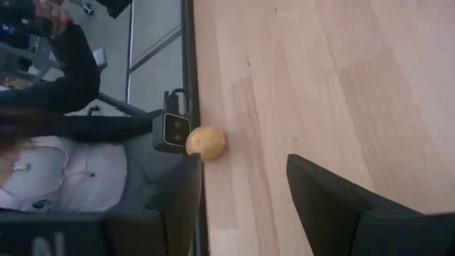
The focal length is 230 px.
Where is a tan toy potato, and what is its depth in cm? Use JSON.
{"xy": [206, 141], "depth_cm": 27.6}
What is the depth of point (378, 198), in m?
0.06
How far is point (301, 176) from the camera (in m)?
0.09
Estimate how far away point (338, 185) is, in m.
0.07
